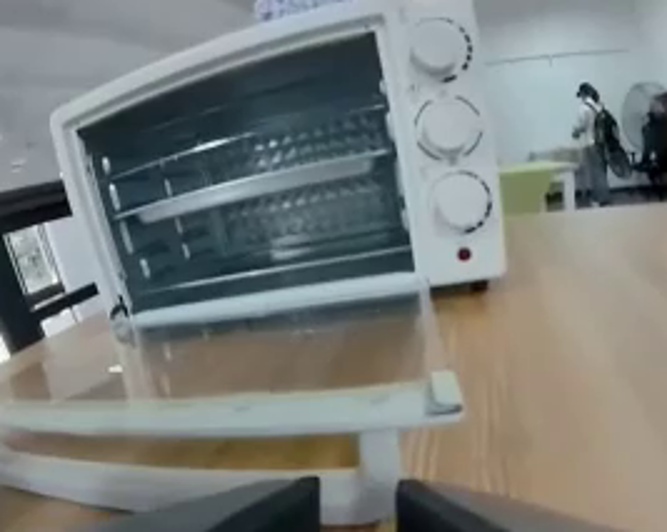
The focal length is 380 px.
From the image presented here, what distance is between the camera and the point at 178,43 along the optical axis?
5161 millimetres

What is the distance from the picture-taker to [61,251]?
5.655 m

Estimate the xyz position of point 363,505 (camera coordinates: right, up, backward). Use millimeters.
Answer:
(11, -92, -128)

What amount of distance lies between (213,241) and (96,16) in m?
5.276

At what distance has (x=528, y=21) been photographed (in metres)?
4.404

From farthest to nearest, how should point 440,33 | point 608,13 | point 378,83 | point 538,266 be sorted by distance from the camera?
point 608,13 > point 538,266 > point 378,83 > point 440,33

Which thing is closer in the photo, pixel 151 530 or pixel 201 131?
pixel 151 530

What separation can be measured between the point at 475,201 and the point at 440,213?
0.030 meters

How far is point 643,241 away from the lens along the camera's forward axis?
402mm

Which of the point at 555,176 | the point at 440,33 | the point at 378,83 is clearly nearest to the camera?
the point at 440,33

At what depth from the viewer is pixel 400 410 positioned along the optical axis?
12.0cm

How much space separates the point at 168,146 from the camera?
361 mm

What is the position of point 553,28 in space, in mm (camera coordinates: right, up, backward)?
(3001, 3376, -4320)

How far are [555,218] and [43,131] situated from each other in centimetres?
725.2

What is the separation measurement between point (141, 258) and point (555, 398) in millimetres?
418

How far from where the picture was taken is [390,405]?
0.123 metres

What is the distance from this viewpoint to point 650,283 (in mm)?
282

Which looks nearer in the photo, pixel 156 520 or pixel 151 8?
pixel 156 520

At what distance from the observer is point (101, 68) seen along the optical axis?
4.878m

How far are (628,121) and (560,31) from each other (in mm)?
1579

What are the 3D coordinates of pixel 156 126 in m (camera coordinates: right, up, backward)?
(-0.178, 0.142, -0.352)

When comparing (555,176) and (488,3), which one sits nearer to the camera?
(555,176)

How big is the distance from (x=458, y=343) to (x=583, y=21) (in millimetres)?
6214
